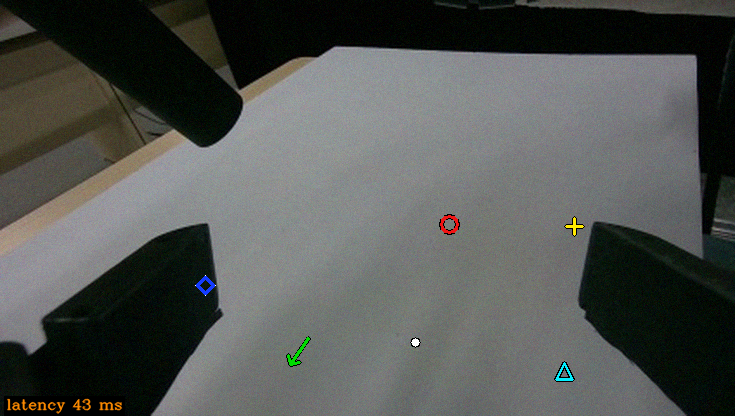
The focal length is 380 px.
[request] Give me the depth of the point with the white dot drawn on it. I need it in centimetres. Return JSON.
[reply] {"answer_cm": 22.1}
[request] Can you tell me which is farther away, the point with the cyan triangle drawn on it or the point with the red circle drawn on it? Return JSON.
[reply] {"answer": "point with the red circle drawn on it"}
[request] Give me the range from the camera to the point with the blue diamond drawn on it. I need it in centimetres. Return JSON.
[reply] {"answer_cm": 7.9}
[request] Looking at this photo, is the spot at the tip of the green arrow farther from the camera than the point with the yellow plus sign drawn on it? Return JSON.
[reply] {"answer": false}
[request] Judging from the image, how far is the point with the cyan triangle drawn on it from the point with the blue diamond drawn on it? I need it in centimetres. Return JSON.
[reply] {"answer_cm": 19.5}
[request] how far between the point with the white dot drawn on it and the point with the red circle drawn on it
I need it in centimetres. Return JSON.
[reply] {"answer_cm": 10.5}
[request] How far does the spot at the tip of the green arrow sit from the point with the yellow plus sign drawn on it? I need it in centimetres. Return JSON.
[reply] {"answer_cm": 22.1}
